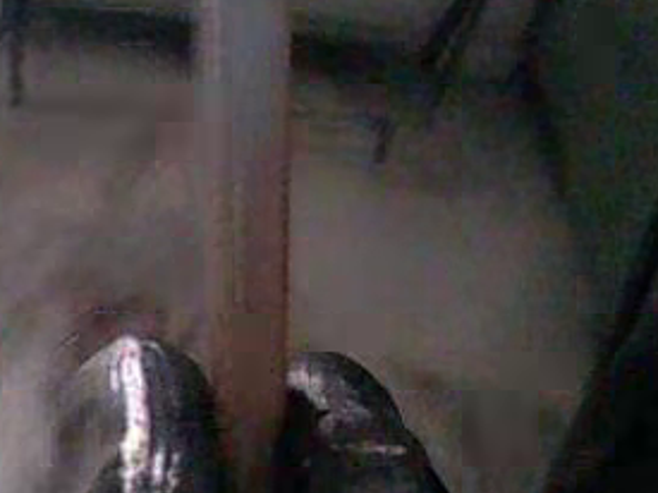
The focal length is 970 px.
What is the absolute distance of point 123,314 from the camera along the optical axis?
1.005m

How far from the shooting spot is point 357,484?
7.1 centimetres

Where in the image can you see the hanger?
(240, 65)

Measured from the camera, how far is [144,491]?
0.066 meters

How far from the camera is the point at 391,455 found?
7.5cm

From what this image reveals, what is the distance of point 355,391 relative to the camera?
84mm

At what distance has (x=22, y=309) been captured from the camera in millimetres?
978

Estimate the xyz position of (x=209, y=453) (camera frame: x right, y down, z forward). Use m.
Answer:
(-0.009, 0.016, 0.074)

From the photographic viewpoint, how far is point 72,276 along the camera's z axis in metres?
1.027

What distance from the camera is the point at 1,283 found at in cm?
99.4
